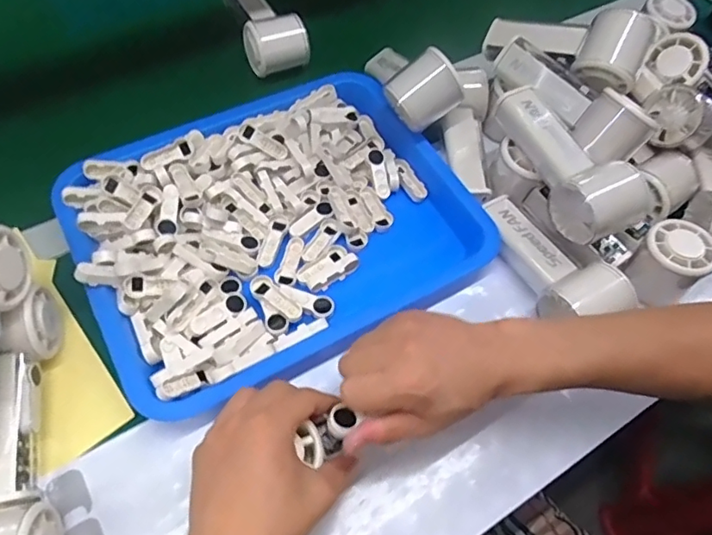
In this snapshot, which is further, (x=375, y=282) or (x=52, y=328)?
(x=375, y=282)

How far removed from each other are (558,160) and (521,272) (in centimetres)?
10.1

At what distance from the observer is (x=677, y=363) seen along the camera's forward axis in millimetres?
337

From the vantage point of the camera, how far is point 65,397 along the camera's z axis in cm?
42.3

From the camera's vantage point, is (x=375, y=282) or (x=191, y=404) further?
(x=375, y=282)

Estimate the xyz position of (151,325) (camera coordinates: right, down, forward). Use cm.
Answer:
(-16.4, 4.7, 43.0)

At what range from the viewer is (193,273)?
17.62 inches

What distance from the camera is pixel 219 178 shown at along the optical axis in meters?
0.502

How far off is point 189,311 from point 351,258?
0.141 meters

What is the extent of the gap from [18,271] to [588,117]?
1.550 feet

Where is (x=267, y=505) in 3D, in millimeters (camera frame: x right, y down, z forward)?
(-48, 128, 290)

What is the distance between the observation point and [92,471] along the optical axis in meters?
0.386

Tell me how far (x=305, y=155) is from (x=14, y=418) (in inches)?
12.64

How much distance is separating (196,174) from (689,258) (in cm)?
43.3

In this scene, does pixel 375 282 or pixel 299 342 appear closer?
pixel 299 342

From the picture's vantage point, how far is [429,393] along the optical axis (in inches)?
12.79

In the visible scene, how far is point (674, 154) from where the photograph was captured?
0.509 m

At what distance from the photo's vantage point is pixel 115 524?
1.213ft

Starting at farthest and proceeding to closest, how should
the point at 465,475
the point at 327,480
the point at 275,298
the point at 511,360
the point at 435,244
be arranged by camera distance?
1. the point at 435,244
2. the point at 275,298
3. the point at 465,475
4. the point at 511,360
5. the point at 327,480

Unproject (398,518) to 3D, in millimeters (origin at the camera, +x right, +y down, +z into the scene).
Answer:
(30, 176, 378)

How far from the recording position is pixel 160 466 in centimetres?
39.3

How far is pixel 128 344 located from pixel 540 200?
0.377 meters

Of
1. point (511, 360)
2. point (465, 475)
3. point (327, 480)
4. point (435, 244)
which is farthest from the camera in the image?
point (435, 244)
